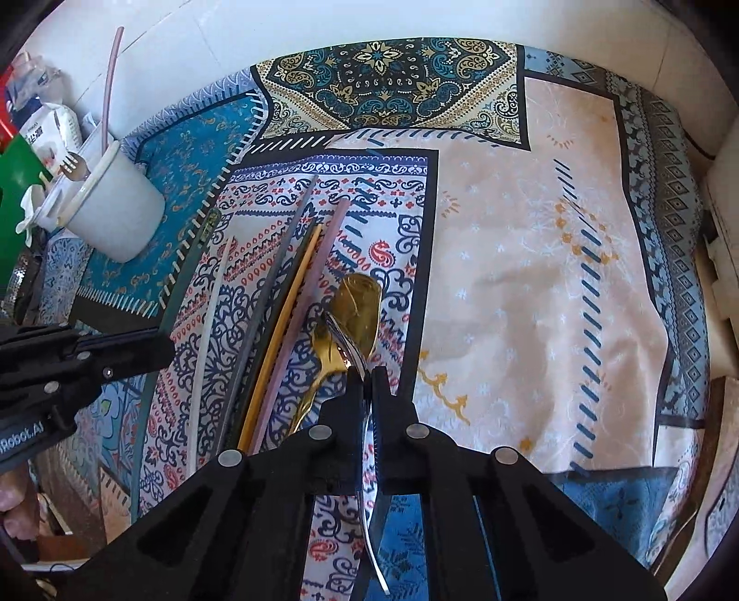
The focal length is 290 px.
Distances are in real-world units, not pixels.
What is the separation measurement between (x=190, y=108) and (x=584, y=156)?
1.316 ft

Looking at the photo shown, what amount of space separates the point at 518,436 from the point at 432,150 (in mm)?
185

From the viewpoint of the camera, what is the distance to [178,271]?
18.5 centimetres

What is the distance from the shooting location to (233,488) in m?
0.053

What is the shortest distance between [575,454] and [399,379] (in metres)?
0.103

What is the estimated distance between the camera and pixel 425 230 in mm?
158

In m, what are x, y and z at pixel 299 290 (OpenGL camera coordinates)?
(-0.034, 0.008, -0.156)

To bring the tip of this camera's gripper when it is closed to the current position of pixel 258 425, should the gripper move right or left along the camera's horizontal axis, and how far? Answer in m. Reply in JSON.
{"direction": "left", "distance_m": 0.055}

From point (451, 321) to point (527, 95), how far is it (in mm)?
208

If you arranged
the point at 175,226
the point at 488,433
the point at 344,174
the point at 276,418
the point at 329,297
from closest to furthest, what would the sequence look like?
1. the point at 488,433
2. the point at 276,418
3. the point at 329,297
4. the point at 344,174
5. the point at 175,226

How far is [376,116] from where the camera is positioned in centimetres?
20.7

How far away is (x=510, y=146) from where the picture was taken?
0.172 meters

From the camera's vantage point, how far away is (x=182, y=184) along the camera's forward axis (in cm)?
22.9

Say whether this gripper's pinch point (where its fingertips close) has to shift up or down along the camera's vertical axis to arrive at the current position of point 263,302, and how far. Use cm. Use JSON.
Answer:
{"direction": "up", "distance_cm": 3.8}

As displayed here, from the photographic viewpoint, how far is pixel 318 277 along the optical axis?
15.8 centimetres

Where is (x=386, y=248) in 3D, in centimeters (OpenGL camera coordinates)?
(1.4, 3.2, -15.8)

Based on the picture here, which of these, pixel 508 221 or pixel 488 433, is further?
pixel 508 221

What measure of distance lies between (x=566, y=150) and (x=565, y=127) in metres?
0.023

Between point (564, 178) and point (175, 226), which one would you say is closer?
point (564, 178)

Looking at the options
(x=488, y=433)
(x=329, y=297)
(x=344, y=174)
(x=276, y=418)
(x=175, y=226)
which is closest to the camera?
(x=488, y=433)

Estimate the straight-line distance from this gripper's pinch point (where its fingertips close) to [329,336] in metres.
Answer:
0.029

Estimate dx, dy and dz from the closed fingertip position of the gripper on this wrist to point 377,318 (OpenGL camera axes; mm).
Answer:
(6, 31, -3)

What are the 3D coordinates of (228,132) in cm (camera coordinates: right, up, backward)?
(-14.6, 19.1, -24.7)

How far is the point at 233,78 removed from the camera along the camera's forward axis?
0.196 m

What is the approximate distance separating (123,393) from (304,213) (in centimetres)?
20.0

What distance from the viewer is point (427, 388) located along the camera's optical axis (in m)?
0.125
